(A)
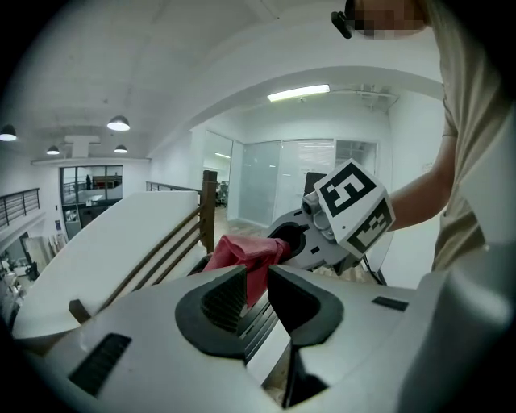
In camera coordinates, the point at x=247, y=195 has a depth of 3.8 metres.
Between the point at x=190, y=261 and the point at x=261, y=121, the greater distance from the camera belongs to the point at x=261, y=121.
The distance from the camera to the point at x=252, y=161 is 3.6 metres.
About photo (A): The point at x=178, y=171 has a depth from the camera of 2.7 metres.
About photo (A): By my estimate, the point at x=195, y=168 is 2.5 metres from the camera.
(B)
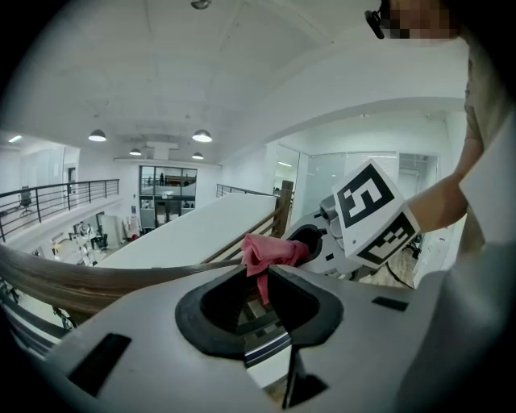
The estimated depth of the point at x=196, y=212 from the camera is 1.6 metres.
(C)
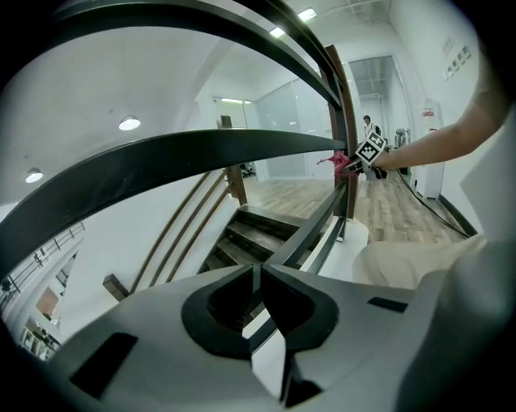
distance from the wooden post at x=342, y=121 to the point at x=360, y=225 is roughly 0.7 metres
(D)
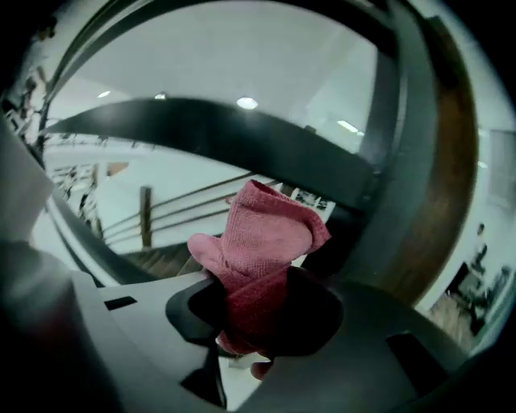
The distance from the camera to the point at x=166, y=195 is 1.7 metres.
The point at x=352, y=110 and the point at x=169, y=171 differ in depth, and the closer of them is the point at x=169, y=171.
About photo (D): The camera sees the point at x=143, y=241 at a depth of 1.7 metres.
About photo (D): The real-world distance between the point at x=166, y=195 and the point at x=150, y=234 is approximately 0.9 metres.
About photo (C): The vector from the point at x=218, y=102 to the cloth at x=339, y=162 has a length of 3.5 metres.
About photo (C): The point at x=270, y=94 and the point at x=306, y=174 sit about 2.4 metres from each other.
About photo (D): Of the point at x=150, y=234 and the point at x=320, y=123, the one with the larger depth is the point at x=320, y=123.
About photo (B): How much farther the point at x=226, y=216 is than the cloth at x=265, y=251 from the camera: 1.6 metres.
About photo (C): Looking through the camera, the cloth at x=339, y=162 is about 0.4 metres away.
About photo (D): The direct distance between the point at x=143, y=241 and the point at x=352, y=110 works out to 5.3 metres.
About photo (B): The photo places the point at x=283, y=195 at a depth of 2.2 metres.
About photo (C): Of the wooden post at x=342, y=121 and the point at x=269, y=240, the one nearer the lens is the wooden post at x=342, y=121.
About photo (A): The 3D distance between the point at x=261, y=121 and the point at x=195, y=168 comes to 2.4 metres.
